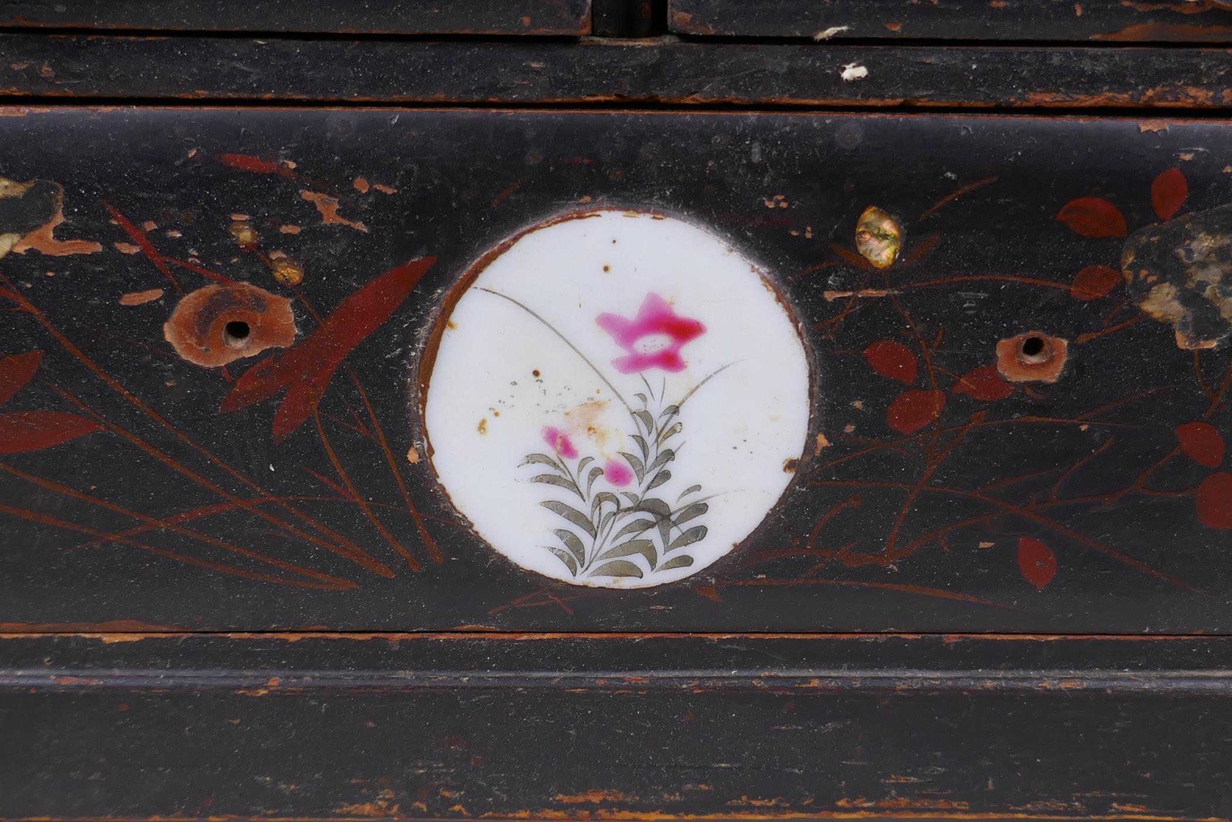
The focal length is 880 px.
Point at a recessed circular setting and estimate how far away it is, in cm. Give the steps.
Location: (616, 400)
Edges: (424, 407), (808, 388)
Apparent size = sqrt((808 - 424)**2 + (407 - 388)**2) = 384 px
Actual size ~ 6.0 cm
Distance from the camera = focal length * actual size / apparent size = 880 * 6.0 / 384 = 13.8 cm
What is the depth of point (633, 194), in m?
0.132
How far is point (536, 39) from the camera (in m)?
0.128
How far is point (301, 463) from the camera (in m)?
0.141
